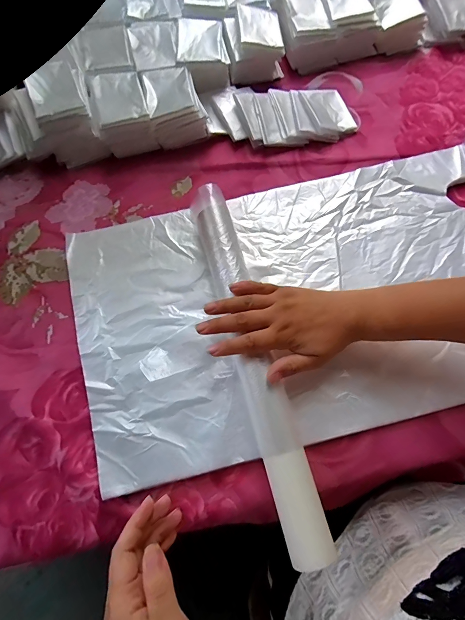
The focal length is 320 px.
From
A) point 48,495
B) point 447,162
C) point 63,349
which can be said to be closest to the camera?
point 48,495

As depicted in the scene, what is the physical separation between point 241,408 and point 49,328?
0.24 m

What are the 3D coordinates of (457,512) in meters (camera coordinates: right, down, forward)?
(0.225, 0.202, 0.319)

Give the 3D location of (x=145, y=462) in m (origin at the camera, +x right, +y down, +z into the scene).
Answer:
(-0.087, 0.152, 0.317)

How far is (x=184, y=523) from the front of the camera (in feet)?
1.03

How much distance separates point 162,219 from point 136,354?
0.17m

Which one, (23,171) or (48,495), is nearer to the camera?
(48,495)

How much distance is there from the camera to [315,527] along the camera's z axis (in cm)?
27.6

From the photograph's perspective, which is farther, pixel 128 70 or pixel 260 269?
pixel 128 70

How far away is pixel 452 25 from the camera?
1.574 ft

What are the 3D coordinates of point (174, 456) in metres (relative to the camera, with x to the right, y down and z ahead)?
(-0.058, 0.146, 0.319)

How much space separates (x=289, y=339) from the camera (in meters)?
0.30

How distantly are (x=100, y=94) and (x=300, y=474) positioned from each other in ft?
1.68

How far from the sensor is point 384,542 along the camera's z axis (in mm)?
313

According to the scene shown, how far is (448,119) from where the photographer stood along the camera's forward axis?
17.78 inches

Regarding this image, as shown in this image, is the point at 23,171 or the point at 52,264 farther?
the point at 23,171

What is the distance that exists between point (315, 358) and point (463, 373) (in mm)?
173

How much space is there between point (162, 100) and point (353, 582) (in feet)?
1.94

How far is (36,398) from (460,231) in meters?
0.53

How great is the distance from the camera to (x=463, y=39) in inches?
19.56

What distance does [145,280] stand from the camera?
1.261ft

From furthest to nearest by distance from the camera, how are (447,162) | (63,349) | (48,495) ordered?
(447,162)
(63,349)
(48,495)

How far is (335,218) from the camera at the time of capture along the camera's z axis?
0.40 meters
